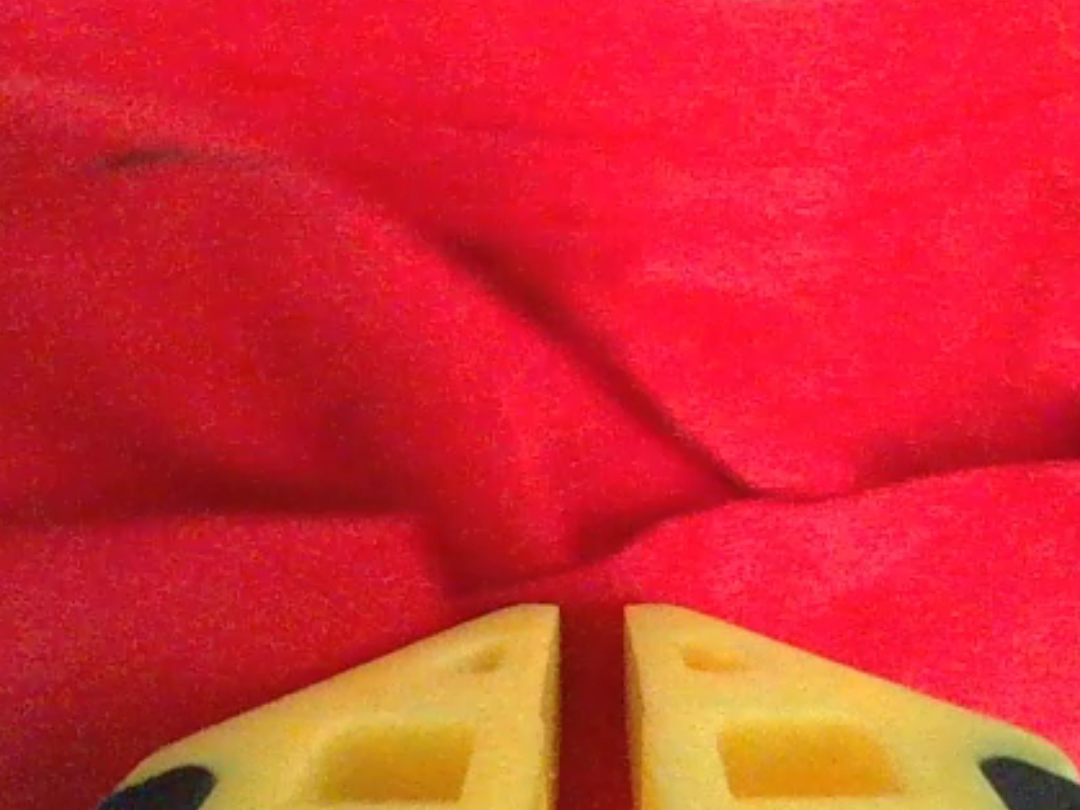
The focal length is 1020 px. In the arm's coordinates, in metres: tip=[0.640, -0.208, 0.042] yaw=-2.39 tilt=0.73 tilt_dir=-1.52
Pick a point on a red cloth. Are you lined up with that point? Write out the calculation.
Red cloth: pixel (295, 285)
Going straight down, the gripper lands at: (594, 657)
Error right in the image ≈ -0.027 m
Error up in the image ≈ 0.034 m
Image right, in the arm's axes = (cos(yaw), sin(yaw)) = (cos(-2.39), sin(-2.39)) = (-0.731, -0.683)
Image up, in the arm's axes = (-sin(yaw), cos(yaw)) = (0.683, -0.731)
Move = error right * image right + error up * image up = -0.027 * (-0.731, -0.683) + 0.034 * (0.683, -0.731) = (0.043, -0.006) m
Target = tip + move = (0.640, -0.208) + (0.043, -0.006) = (0.683, -0.214) m
Length of the move = sqrt(0.043^2 + (-0.006)^2) = 0.043 m
Lined up (within 0.02 m)? 0.043 >= 0.02, so no
